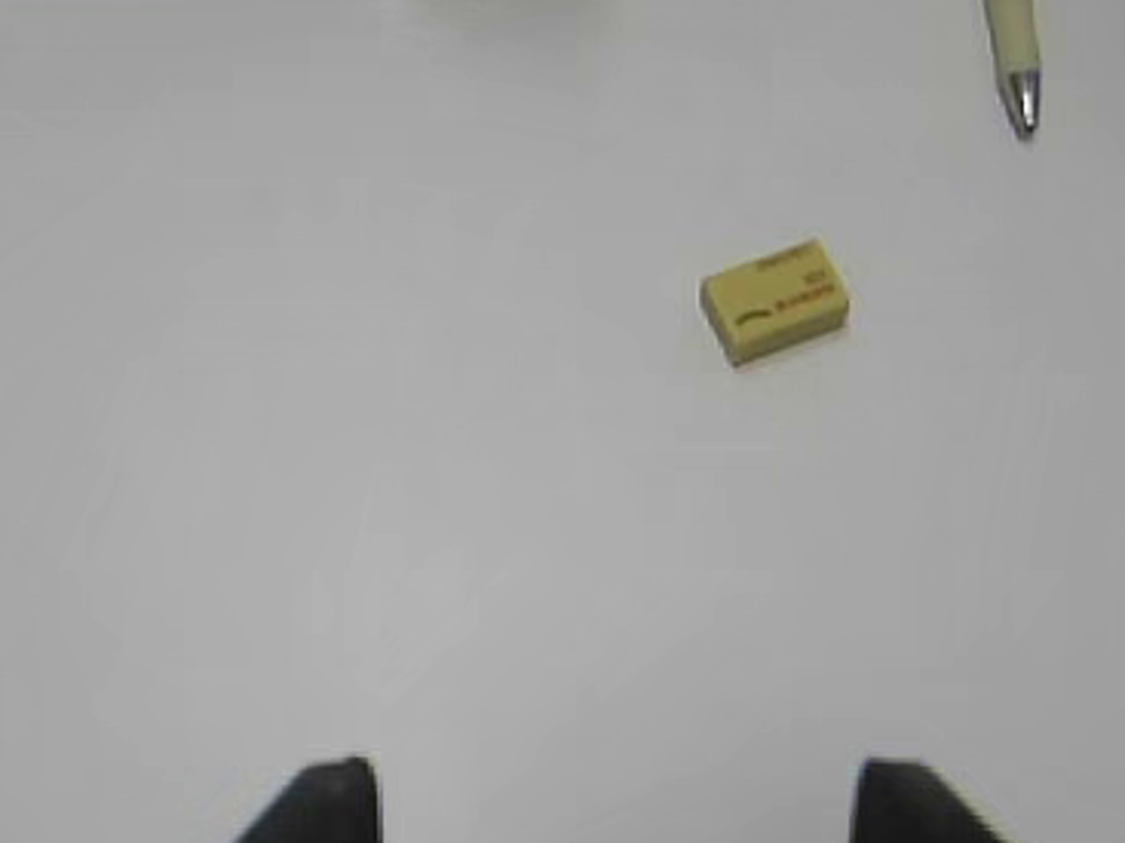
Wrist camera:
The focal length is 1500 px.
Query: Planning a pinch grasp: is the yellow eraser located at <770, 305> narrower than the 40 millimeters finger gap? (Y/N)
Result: Y.
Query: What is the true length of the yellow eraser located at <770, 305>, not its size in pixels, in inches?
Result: 1.3 inches end to end.
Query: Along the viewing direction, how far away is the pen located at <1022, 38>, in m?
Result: I'd estimate 0.410 meters.
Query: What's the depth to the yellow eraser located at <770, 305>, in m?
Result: About 0.371 meters.
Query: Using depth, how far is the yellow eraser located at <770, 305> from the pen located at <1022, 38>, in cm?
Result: Just about 11.2 centimeters.
